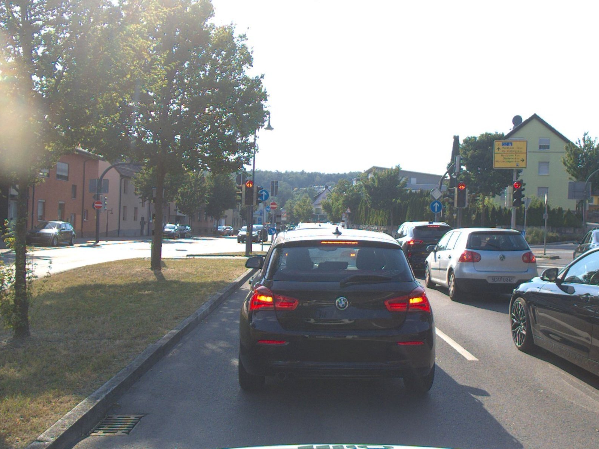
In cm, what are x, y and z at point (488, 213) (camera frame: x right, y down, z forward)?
(1800, -97, 5712)

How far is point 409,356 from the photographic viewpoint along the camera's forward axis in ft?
16.1

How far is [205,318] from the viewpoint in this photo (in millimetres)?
9547

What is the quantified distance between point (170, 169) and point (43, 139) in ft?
26.6

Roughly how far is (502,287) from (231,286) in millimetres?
5728

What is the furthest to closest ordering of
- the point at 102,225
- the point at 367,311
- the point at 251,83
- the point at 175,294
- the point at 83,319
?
the point at 102,225 → the point at 251,83 → the point at 175,294 → the point at 83,319 → the point at 367,311

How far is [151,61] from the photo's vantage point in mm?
8032

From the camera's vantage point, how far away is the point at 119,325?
798 cm

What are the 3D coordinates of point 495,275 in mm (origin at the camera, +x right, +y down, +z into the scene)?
(3881, 954, 11877)

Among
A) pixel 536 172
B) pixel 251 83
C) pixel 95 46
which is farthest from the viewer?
pixel 536 172

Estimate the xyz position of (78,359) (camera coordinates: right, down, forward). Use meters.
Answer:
(-2.21, 1.29, 6.13)

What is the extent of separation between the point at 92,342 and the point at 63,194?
45.4 meters

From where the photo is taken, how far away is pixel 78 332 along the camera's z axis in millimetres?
7518

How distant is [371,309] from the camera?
4903 millimetres

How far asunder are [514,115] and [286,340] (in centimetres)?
7627

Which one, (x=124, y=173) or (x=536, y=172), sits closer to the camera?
(x=124, y=173)

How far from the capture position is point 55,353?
6.30 metres

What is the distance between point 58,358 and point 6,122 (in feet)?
7.46

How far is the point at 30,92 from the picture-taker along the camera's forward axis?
6.94 meters

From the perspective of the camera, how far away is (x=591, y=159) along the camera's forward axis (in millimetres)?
56684

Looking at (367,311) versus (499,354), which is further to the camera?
(499,354)

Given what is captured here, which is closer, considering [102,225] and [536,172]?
[102,225]

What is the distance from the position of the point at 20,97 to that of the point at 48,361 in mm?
2940
